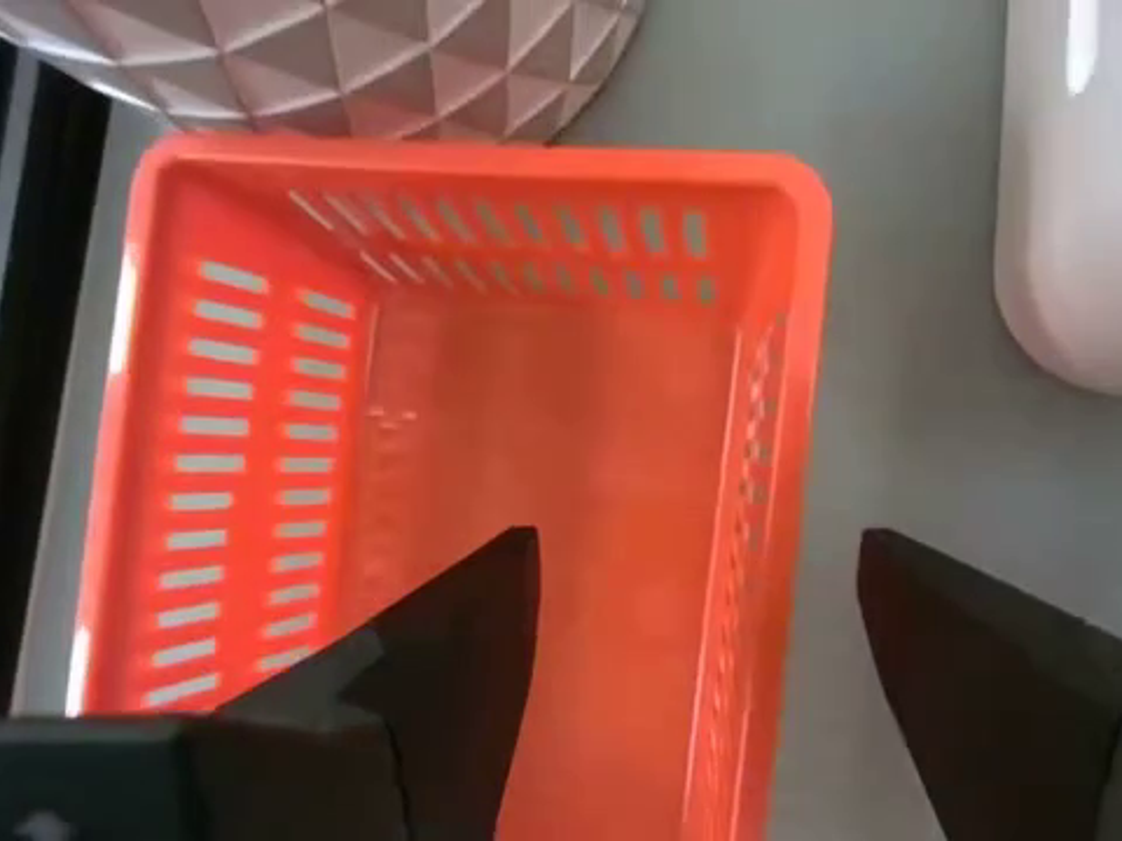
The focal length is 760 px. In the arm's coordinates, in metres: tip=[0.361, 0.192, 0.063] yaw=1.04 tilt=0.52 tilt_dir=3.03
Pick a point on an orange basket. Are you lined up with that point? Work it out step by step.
Orange basket: pixel (463, 400)
Going straight down, the gripper lands at: (734, 549)
Gap right in the image ~ -0.061 m
Gap up in the image ~ 0.034 m
Image right, in the arm's axes = (cos(yaw), sin(yaw)) = (cos(1.04), sin(1.04)) = (0.506, 0.862)
Image up, in the arm's axes = (-sin(yaw), cos(yaw)) = (-0.862, 0.506)
Move = gap right * image right + gap up * image up = -0.061 * (0.506, 0.862) + 0.034 * (-0.862, 0.506) = (-0.060, -0.035) m
New position = tip + move = (0.361, 0.192) + (-0.060, -0.035) = (0.301, 0.157) m
Distance to move = sqrt((-0.060)**2 + (-0.035)**2) = 0.069 m
Lined up (within 0.02 m)? 0.069 >= 0.02, so no
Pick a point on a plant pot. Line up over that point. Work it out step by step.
Plant pot: pixel (347, 57)
Going straight down, the gripper lands at: (734, 549)
Gap right in the image ~ -0.052 m
Gap up in the image ~ 0.077 m
Image right, in the arm's axes = (cos(yaw), sin(yaw)) = (cos(1.04), sin(1.04)) = (0.506, 0.862)
Image up, in the arm's axes = (-sin(yaw), cos(yaw)) = (-0.862, 0.506)
Move = gap right * image right + gap up * image up = -0.052 * (0.506, 0.862) + 0.077 * (-0.862, 0.506) = (-0.093, -0.006) m
New position = tip + move = (0.361, 0.192) + (-0.093, -0.006) = (0.268, 0.186) m
Distance to move = sqrt((-0.093)**2 + (-0.006)**2) = 0.093 m
Lined up to begin with (within 0.02 m)? 0.093 >= 0.02, so no
